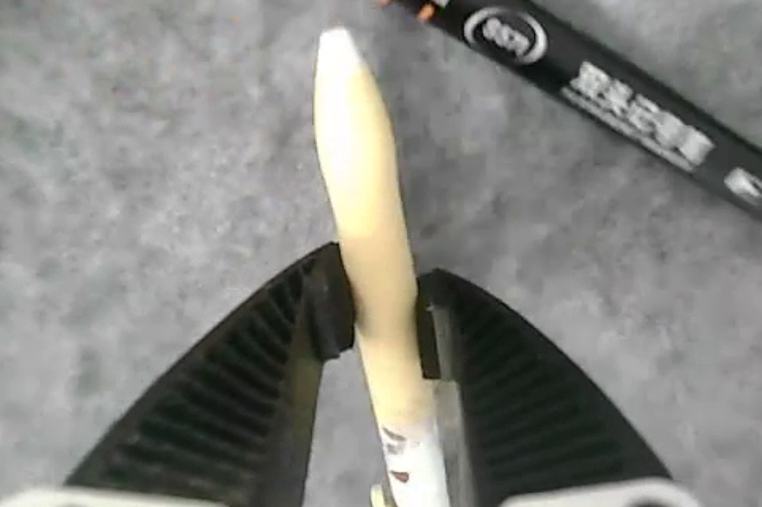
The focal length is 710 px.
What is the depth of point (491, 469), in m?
0.082
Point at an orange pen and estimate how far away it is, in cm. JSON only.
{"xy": [517, 43], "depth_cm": 9.8}
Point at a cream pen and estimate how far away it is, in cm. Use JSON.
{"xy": [357, 149], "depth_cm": 10.5}
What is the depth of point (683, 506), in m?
0.073
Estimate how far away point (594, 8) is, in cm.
10.7
